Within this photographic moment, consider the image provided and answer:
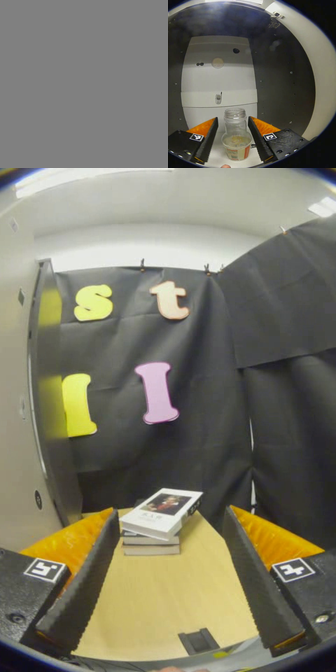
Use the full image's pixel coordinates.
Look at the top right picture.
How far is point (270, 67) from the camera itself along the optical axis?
0.254 meters

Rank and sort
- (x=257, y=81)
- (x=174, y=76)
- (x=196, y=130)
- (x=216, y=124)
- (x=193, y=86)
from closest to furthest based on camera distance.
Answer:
(x=196, y=130)
(x=216, y=124)
(x=174, y=76)
(x=193, y=86)
(x=257, y=81)

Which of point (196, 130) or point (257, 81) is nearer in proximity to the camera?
point (196, 130)

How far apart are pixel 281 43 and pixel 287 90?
15.8 cm

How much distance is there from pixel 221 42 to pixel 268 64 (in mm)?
275

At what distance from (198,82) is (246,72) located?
0.729ft

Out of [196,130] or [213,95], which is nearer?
[196,130]

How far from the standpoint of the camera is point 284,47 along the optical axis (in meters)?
0.181

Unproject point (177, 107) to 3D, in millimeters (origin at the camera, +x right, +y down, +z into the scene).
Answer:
(-269, 101, 157)

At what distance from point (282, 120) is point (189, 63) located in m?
0.446

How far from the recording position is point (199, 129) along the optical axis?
0.074 metres

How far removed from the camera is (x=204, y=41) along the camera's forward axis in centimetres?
27.4

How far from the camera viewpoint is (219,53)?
30.3 centimetres

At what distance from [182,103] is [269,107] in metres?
0.363

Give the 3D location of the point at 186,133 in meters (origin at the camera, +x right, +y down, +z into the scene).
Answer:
(-0.078, 0.075, 0.046)

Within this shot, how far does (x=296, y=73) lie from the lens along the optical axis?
0.540 ft

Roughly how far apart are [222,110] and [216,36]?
441 mm

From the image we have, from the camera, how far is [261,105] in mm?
321

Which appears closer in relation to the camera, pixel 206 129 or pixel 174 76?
pixel 206 129

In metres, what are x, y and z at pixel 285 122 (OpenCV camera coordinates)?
(0.111, 0.132, 0.188)

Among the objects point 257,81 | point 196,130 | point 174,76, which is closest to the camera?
point 196,130

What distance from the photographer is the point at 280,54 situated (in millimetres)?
204

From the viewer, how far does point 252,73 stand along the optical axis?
36.0 cm
